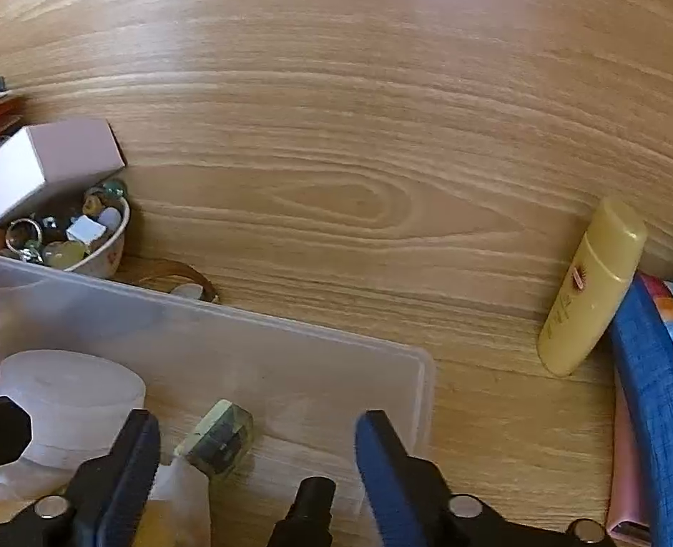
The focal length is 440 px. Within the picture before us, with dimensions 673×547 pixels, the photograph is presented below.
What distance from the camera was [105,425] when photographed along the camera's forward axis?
13.6 cm

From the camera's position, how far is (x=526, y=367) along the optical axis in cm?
24.1

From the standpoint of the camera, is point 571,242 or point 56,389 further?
point 571,242

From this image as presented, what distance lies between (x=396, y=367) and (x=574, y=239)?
0.17 m

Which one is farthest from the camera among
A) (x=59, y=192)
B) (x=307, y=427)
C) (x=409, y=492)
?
(x=59, y=192)

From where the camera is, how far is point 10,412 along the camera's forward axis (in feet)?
0.28

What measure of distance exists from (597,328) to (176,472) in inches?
8.27

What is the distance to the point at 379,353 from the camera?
145mm

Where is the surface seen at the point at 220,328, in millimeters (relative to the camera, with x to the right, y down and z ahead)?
(-41, 20, 154)

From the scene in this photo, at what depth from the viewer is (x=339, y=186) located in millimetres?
246

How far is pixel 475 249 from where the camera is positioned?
0.26 metres

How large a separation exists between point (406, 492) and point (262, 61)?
206mm

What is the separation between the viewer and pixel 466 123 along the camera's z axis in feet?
0.70

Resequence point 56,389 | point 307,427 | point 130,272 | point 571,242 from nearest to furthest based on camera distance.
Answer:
point 56,389 → point 307,427 → point 571,242 → point 130,272

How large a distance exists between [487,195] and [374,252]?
0.251 feet

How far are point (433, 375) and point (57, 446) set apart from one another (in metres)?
0.13

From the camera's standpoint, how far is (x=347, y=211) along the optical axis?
25.4 centimetres

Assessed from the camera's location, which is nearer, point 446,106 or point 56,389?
point 56,389

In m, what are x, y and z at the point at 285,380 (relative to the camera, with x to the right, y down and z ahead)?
(-0.019, 0.041, 0.164)

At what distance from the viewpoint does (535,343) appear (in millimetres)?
257

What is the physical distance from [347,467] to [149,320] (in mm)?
107

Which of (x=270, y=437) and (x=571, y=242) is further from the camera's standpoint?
(x=571, y=242)

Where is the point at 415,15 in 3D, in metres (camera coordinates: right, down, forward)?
(0.043, -0.124, 0.185)
